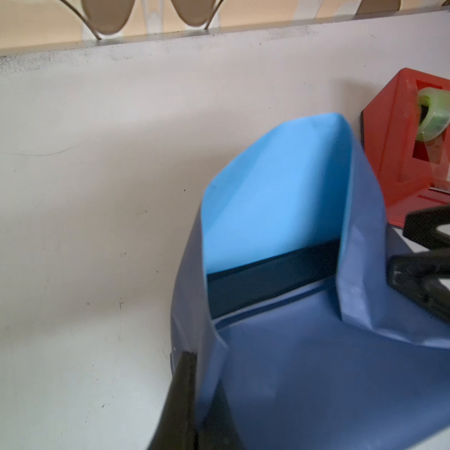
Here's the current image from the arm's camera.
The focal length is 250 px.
the red tape dispenser at (403, 148) lateral position vs fingertips (centimetres; use signs: + is right) ... 21.3
wrist-cam vertical offset from the tool axis to the red tape dispenser at (403, 148) (centimetres; use signs: + is up) ... 3.9
the red tape dispenser at (403, 148) forward distance from tips along the gripper's axis (centimetres) ... 19.7
